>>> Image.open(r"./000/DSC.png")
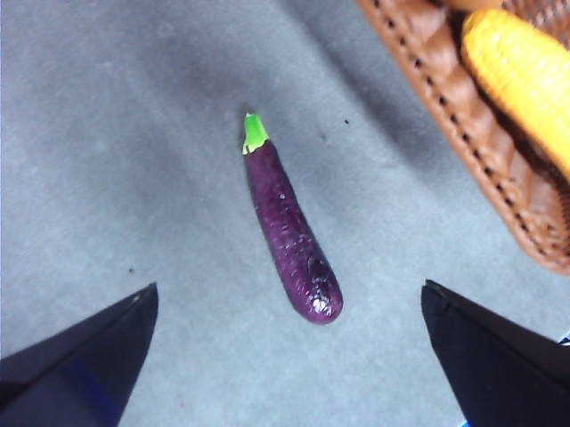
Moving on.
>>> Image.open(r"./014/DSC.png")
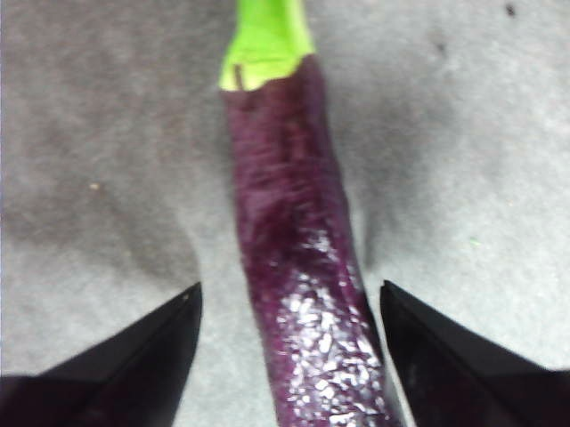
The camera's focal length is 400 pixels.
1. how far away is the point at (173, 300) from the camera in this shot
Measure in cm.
about 11.6 centimeters
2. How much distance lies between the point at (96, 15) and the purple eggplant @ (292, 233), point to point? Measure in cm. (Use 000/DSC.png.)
about 25.9 centimeters
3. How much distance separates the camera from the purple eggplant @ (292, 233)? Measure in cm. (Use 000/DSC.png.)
about 30.7 centimeters
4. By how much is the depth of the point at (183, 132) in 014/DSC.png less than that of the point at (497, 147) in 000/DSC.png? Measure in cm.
6.6 centimeters
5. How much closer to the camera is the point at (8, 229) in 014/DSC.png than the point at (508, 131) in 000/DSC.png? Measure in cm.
7.2 centimeters
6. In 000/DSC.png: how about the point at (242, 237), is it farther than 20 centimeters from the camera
yep
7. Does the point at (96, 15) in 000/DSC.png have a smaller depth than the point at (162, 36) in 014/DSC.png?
nope
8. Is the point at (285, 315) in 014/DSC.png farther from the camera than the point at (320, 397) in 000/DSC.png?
nope
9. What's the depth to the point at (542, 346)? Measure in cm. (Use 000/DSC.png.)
about 8.9 centimeters
